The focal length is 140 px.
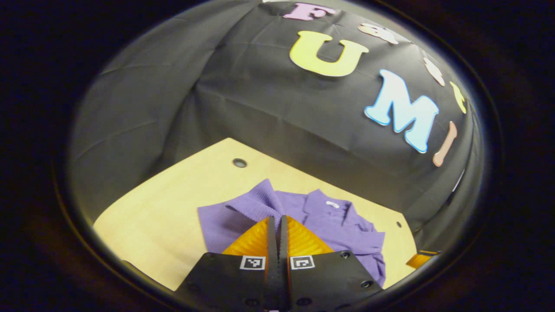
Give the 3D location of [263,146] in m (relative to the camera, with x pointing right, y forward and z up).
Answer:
(-0.063, 0.651, 0.066)

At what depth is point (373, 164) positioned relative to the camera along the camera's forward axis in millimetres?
512

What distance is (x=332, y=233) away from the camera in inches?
12.37

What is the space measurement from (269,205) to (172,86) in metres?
0.877

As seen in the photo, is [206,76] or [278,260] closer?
[278,260]

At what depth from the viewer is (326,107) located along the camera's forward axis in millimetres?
507

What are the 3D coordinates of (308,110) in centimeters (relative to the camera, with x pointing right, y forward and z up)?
(13.2, 53.5, 23.1)

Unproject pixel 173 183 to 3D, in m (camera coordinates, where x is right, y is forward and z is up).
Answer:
(-0.275, 0.286, -0.072)

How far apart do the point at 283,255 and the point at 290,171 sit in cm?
49.8

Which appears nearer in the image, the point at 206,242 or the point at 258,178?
the point at 206,242

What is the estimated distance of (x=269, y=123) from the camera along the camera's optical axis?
60.7 cm

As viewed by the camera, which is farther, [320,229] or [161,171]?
[161,171]

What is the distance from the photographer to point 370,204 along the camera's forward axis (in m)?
0.547

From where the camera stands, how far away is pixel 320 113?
1.718 ft

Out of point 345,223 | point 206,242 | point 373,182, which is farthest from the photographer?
point 373,182

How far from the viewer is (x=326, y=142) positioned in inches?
21.55

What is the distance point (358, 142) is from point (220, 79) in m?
0.790

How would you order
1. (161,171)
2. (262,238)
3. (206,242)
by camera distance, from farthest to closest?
1. (161,171)
2. (206,242)
3. (262,238)

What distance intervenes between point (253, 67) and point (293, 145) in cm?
49.6

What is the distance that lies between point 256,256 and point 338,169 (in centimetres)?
58.5

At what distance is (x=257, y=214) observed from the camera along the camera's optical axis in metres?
0.156

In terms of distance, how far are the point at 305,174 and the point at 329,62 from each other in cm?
61.7

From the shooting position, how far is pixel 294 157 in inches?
24.32
